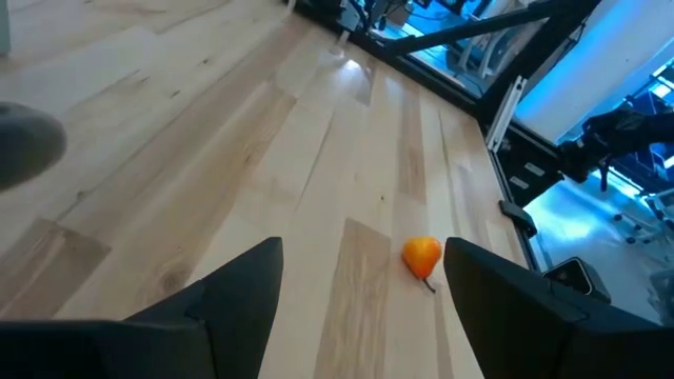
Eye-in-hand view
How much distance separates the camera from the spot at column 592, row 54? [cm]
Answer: 320.5 cm.
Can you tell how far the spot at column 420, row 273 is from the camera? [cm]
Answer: 28.5 cm.
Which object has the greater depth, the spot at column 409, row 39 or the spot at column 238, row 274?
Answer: The spot at column 409, row 39.
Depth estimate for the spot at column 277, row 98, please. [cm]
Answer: 37.5 cm.
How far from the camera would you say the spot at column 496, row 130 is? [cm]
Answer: 60.8 cm.
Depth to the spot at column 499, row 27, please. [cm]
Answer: 57.7 cm.
